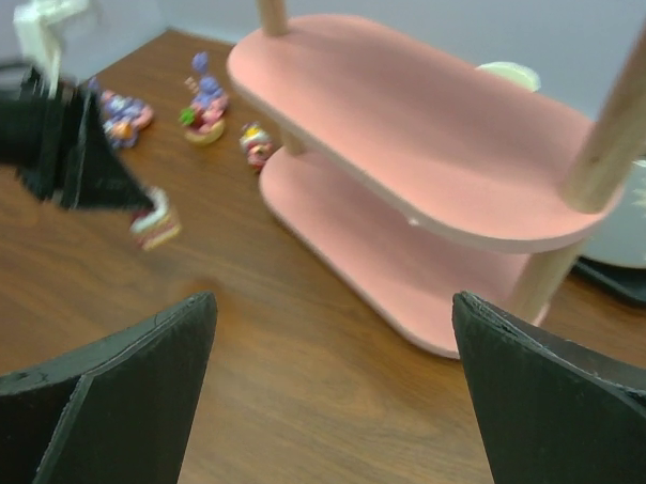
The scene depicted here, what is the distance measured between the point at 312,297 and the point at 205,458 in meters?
0.189

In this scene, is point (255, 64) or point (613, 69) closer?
point (255, 64)

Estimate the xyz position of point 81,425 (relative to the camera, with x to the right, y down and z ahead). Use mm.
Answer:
(-42, 32, 73)

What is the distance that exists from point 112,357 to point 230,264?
1.407 feet

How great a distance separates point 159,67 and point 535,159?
0.767 metres

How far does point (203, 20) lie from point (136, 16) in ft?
0.476

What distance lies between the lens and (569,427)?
0.072m

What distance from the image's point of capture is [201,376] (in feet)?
0.439

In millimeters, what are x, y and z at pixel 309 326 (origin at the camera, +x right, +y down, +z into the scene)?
(-14, 90, 449)

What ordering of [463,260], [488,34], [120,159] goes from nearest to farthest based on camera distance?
1. [120,159]
2. [463,260]
3. [488,34]

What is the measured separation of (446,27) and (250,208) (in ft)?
1.410

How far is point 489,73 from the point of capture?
38.0 cm

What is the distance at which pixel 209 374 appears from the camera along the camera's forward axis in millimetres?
423

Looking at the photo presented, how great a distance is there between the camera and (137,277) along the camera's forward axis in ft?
1.665

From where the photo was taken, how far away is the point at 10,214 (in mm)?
596

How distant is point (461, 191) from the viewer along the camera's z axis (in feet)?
0.947

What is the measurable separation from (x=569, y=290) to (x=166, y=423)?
0.465 m

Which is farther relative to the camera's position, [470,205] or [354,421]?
[354,421]

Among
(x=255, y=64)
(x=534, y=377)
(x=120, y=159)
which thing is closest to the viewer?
(x=534, y=377)

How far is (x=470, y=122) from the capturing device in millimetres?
336

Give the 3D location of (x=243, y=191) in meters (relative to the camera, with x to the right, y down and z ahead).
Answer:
(-0.110, -0.070, 0.589)

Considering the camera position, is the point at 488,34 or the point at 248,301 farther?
the point at 488,34

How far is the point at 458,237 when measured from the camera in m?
0.273
